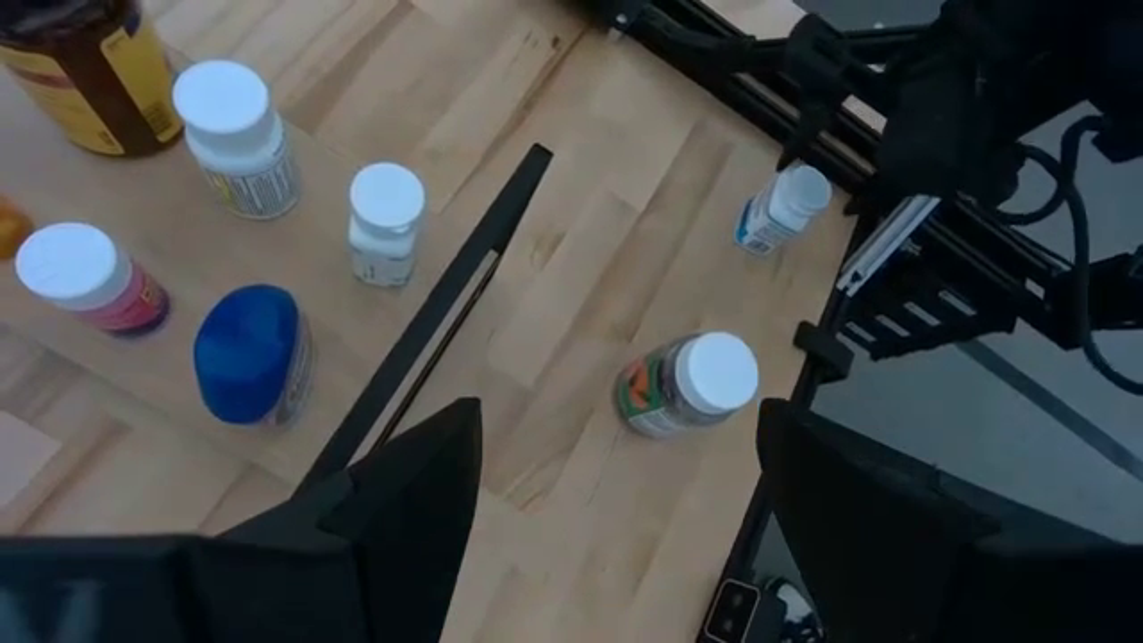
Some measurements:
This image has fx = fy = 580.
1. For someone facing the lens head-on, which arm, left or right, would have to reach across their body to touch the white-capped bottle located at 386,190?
Left
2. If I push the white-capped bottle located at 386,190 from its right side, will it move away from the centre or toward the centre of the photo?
Away from the centre
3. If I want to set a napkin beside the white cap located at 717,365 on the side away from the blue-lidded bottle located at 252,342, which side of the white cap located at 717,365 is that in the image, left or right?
Right
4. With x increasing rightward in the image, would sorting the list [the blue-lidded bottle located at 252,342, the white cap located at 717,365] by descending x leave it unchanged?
No
